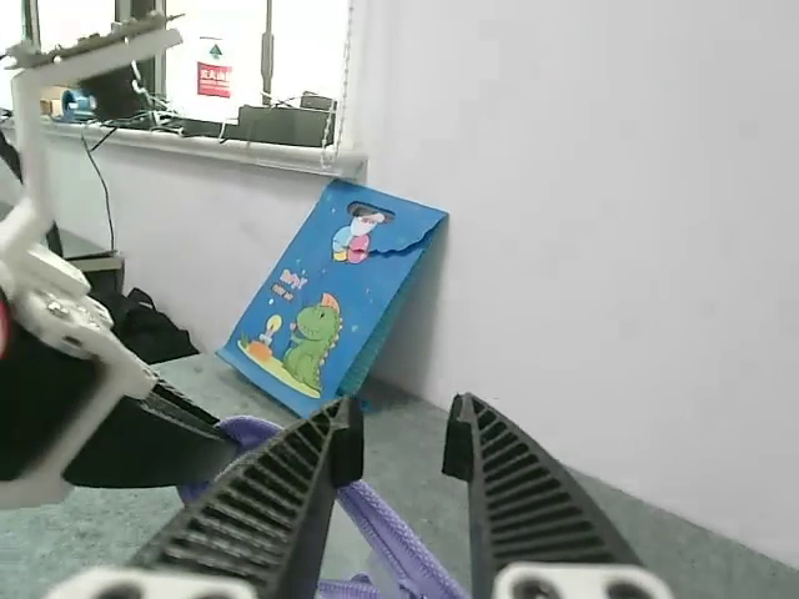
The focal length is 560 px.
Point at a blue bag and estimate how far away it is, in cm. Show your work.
Position in the image: (337, 300)
Edge pixels: (273, 396), (394, 197)
Apparent size = sqrt((394 - 273)**2 + (396 - 197)**2) = 233 px
True size ~ 25.1 cm
Distance from the camera = focal length * true size / apparent size = 560 * 25.1 / 233 = 60.3 cm
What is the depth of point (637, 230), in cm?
46.3
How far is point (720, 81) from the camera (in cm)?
41.7
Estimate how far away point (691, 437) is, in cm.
45.2
